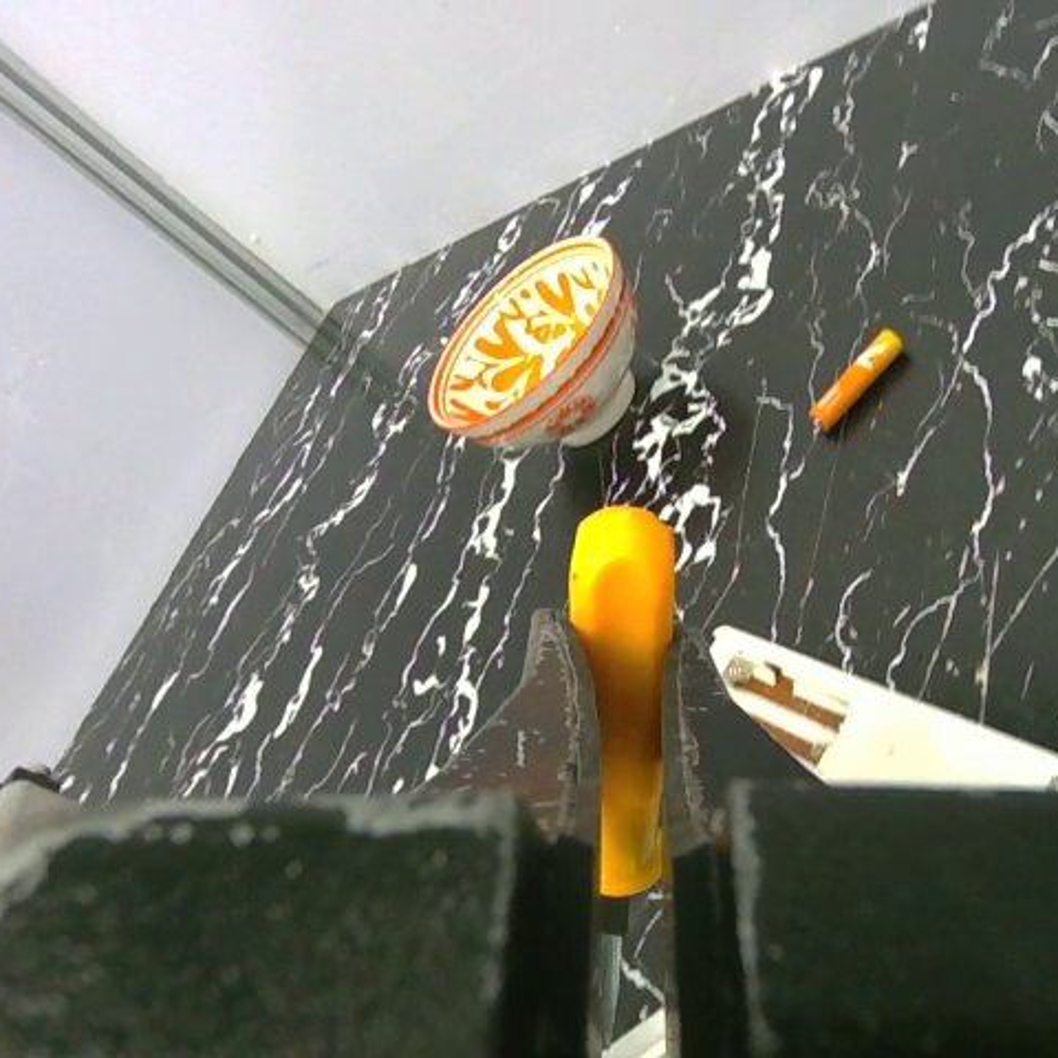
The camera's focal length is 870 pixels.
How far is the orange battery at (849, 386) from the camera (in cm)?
32.2
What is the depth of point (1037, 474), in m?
0.263
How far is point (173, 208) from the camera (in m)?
0.742
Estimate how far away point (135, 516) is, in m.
0.704
